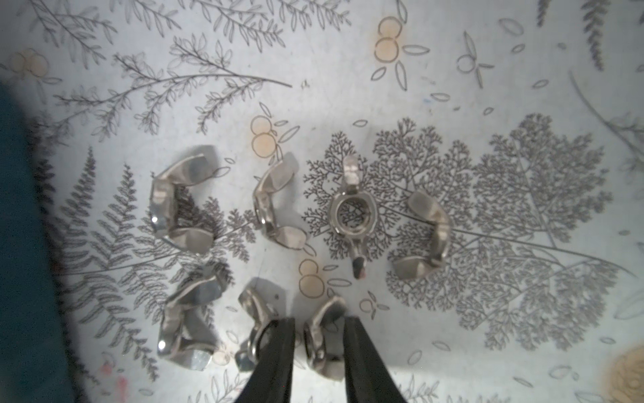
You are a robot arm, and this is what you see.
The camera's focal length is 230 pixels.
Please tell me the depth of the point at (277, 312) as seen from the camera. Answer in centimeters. 9.9 centimeters.
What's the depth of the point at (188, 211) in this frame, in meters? 0.099 meters or so.
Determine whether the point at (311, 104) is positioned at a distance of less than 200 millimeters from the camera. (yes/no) Yes.
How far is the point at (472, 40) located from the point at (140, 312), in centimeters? Best guess: 17.7 centimeters.
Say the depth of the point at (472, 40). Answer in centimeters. It's about 8.8 centimeters away.
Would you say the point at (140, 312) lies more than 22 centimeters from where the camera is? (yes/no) No.
